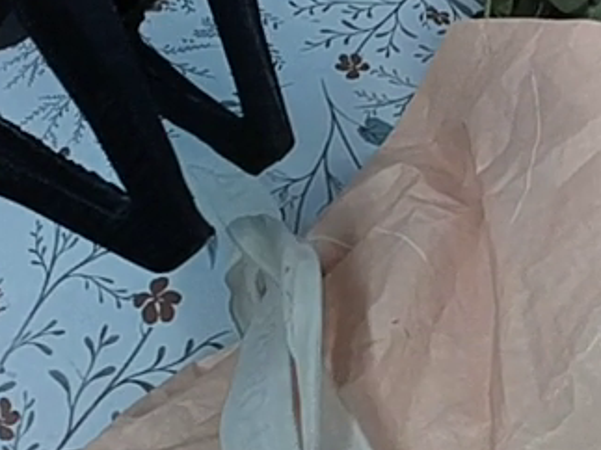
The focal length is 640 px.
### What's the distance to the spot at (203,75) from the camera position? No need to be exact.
0.31 metres

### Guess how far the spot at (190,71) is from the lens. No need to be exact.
0.31 metres

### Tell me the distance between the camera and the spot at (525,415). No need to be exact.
0.13 metres

